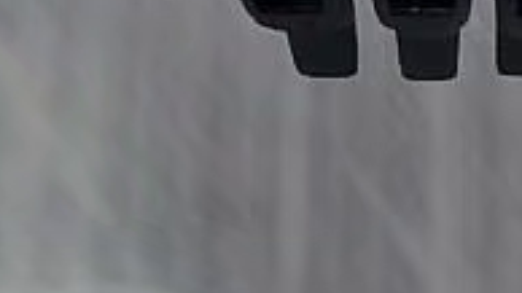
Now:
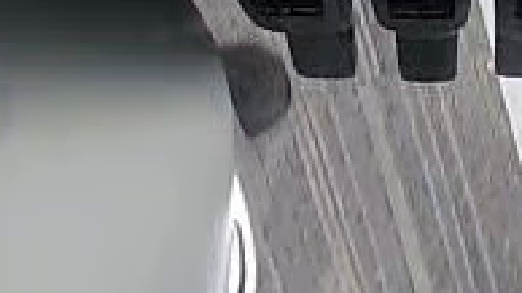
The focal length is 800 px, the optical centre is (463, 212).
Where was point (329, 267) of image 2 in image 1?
out of view
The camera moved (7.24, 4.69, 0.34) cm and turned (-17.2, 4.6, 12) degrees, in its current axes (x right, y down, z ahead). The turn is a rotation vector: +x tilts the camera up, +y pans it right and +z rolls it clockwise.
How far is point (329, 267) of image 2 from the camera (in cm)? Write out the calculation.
Match in image 1: out of view, so can't triangulate
Depth ≈ 63.4 cm
